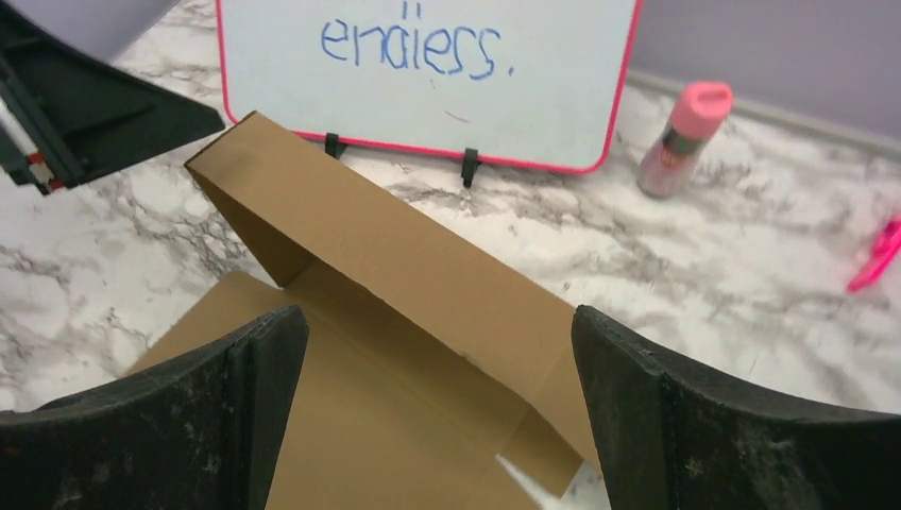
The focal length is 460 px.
<question>Are both of these false from the camera's view: 'the pink-capped bottle at (702, 108) is right of the gripper' and 'the gripper is left of the pink-capped bottle at (702, 108)'?</question>
<answer>No.</answer>
<question>If someone slid the pink-capped bottle at (702, 108) farther out on the gripper's same side, would it move left or right as seen by the camera?</question>
<answer>Right.</answer>
